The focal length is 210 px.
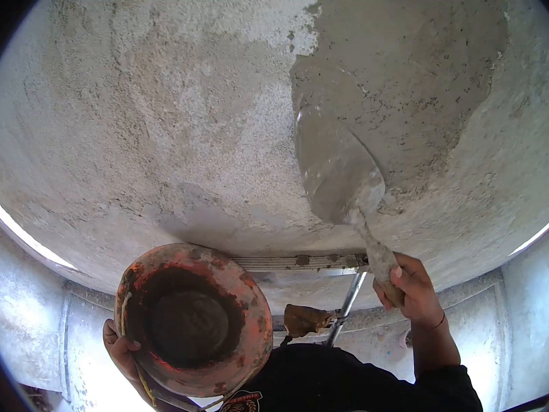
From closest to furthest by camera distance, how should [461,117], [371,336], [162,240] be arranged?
[461,117] → [162,240] → [371,336]

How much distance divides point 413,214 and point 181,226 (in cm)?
40.8

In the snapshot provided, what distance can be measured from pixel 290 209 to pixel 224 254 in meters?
0.204

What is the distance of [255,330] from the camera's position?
375mm

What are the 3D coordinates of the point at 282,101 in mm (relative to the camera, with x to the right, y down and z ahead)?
(5, -86, 160)

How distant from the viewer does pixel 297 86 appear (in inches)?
5.74

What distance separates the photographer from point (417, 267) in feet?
0.785

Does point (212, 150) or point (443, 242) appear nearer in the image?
point (212, 150)

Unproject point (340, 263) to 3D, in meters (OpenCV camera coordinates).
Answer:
(0.144, 0.128, 0.440)

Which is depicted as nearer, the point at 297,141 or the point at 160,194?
the point at 297,141

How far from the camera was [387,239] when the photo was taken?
15.55 inches

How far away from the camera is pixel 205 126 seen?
17.9 centimetres

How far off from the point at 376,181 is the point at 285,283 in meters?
0.549

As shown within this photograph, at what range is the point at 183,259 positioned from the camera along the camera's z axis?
39.2 cm

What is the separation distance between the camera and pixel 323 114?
0.167 m

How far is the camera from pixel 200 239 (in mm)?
379

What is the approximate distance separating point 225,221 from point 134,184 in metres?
0.153

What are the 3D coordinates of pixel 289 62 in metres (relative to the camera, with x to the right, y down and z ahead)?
(0.009, -0.105, 0.129)

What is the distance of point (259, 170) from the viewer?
0.232 metres

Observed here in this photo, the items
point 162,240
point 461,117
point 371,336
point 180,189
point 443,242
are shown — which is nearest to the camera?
point 461,117

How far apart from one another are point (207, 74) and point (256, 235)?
27.8 centimetres

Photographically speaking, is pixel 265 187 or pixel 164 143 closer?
pixel 164 143

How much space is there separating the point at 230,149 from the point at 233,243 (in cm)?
22.7
